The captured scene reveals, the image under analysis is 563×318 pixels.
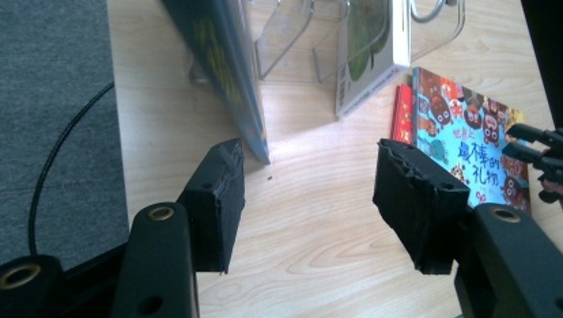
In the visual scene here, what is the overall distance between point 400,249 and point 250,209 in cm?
21.4

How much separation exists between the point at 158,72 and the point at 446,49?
469 mm

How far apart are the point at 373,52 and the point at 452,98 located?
0.783ft

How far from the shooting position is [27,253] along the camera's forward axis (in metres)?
0.72

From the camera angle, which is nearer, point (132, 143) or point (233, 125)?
point (132, 143)

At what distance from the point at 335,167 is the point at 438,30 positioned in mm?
184

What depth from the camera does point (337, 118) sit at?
379 mm

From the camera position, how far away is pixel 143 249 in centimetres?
5.8

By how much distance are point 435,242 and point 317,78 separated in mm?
325

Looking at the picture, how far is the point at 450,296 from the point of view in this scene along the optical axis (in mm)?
411

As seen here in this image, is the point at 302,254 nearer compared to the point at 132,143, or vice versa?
the point at 132,143

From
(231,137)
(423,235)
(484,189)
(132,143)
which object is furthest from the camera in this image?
(484,189)

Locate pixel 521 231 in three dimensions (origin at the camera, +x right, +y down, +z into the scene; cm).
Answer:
(5.0, 1.5, 6.1)

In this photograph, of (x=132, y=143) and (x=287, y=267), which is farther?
(x=287, y=267)

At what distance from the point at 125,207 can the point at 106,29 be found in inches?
21.28

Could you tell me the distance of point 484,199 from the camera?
1.461 ft

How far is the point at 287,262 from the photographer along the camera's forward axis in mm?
318

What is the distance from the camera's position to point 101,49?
34.26 inches

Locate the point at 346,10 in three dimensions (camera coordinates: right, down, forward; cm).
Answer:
(8.7, -20.0, 39.4)

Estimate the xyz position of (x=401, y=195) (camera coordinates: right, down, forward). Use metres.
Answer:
(0.035, 0.011, 0.086)

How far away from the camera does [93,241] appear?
0.78 m

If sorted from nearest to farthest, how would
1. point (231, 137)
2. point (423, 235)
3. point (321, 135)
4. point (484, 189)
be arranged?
point (423, 235)
point (231, 137)
point (321, 135)
point (484, 189)

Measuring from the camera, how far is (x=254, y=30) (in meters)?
0.35
